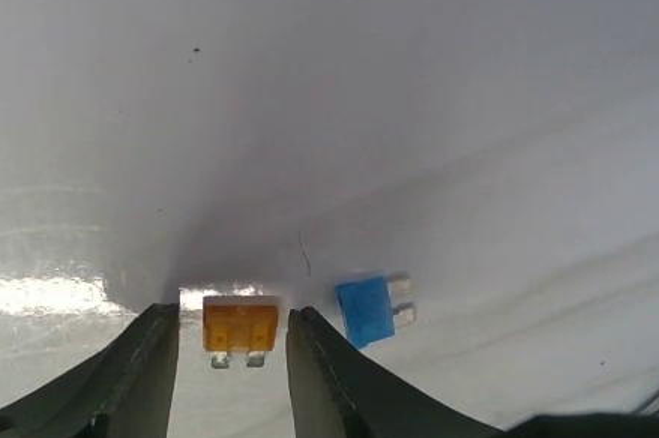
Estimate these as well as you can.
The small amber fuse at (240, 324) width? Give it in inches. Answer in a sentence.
Edge to edge, the small amber fuse at (240, 324) spans 0.7 in.
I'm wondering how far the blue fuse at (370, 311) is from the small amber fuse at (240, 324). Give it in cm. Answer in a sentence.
The blue fuse at (370, 311) lies at a distance from the small amber fuse at (240, 324) of about 3.3 cm.
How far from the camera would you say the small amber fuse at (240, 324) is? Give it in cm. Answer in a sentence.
The small amber fuse at (240, 324) has a depth from the camera of 14.6 cm.
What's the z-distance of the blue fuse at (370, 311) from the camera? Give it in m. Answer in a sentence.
The camera sees the blue fuse at (370, 311) at a depth of 0.150 m.
